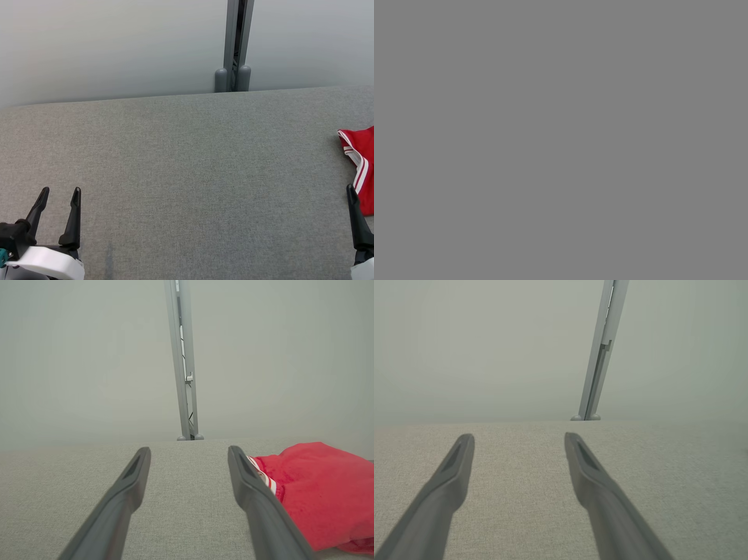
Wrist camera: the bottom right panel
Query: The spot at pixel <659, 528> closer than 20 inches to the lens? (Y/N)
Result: Y
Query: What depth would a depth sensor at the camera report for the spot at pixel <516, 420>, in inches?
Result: 30.6 inches
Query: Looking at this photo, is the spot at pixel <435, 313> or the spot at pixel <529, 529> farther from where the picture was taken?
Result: the spot at pixel <435, 313>
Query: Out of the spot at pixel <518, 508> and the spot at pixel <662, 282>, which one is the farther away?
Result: the spot at pixel <662, 282>
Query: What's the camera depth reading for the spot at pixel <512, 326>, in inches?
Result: 25.1 inches
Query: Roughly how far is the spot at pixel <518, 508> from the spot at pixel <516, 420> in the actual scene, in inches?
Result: 20.9 inches
